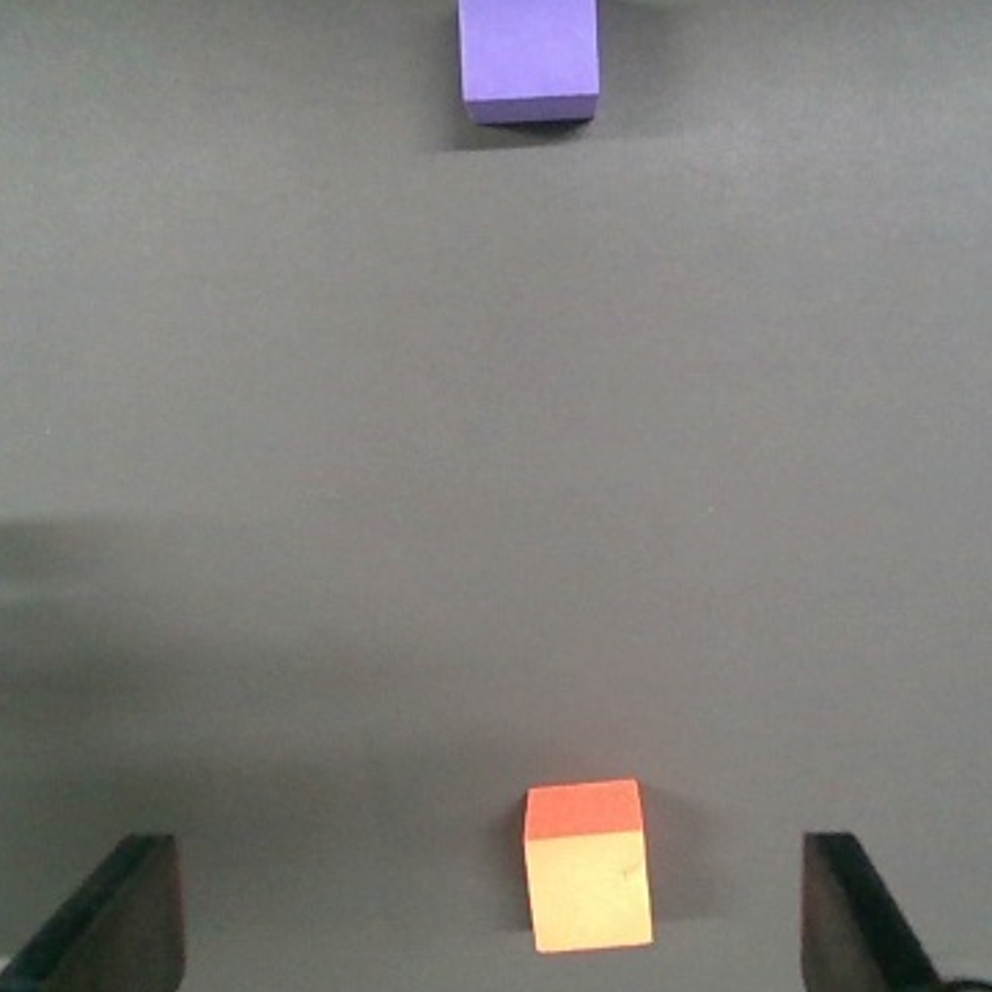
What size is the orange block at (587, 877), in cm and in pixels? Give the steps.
Actual size: about 8.5 cm
Opposite edges: (579, 783), (594, 950)
Size in the image = sqrt((594 - 579)^2 + (950 - 783)^2) = 168 px
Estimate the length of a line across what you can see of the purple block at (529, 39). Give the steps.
Actual size: about 6.0 cm
Opposite edges: (460, 43), (594, 36)
Size in the image = sqrt((594 - 460)^2 + (43 - 36)^2) = 134 px
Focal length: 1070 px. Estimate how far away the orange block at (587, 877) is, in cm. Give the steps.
Distance from the camera = focal length * actual size / size in the image = 1070 * 8.5 / 168 = 54.1 cm
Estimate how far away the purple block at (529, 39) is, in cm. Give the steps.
Distance from the camera = focal length * actual size / size in the image = 1070 * 6.0 / 134 = 47.9 cm
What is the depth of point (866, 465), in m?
0.557
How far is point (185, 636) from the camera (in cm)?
58.2
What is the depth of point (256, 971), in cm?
61.5
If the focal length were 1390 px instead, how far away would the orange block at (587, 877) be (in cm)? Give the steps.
Distance from the camera = focal length * actual size / size in the image = 1390 * 8.5 / 168 = 70.3 cm
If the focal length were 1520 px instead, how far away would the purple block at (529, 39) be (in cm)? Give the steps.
Distance from the camera = focal length * actual size / size in the image = 1520 * 6.0 / 134 = 68.1 cm
